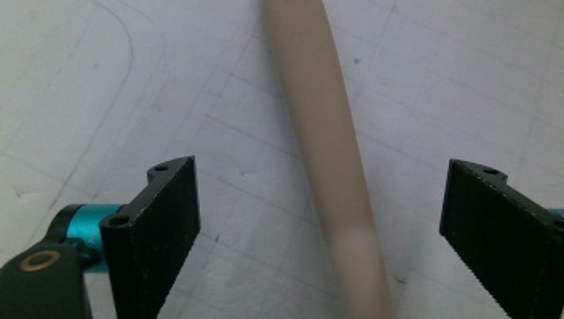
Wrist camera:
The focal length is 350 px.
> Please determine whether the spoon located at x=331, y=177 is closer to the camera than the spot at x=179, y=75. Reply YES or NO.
YES
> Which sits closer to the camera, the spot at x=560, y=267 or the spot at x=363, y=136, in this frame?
the spot at x=560, y=267
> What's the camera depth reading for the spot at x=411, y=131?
13.8 cm
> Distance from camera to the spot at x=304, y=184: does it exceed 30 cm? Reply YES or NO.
NO
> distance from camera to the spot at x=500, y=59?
14.9 cm
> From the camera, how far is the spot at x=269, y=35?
14.4 cm
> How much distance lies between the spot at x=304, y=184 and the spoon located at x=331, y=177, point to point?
2.0 cm
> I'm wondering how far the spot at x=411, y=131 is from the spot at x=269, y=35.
7.0 cm
